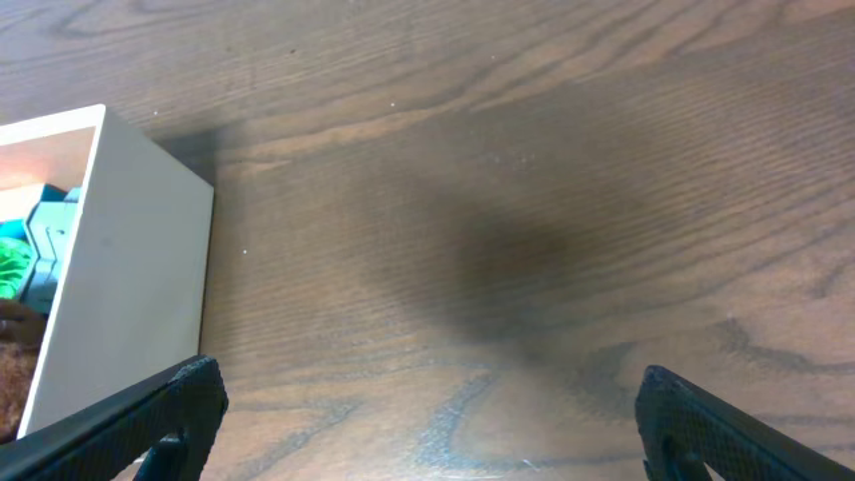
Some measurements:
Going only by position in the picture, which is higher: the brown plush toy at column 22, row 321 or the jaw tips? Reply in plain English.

In the picture, the brown plush toy at column 22, row 321 appears higher than the jaw tips.

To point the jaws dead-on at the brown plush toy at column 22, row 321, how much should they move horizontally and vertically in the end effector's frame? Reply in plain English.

In the gripper frame, pointing the fingers straight at the brown plush toy at column 22, row 321 calls for a shift of 8.2 in left and 2.4 in down.

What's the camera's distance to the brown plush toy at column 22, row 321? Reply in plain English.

The distance from the camera to the brown plush toy at column 22, row 321 is 8.7 in.

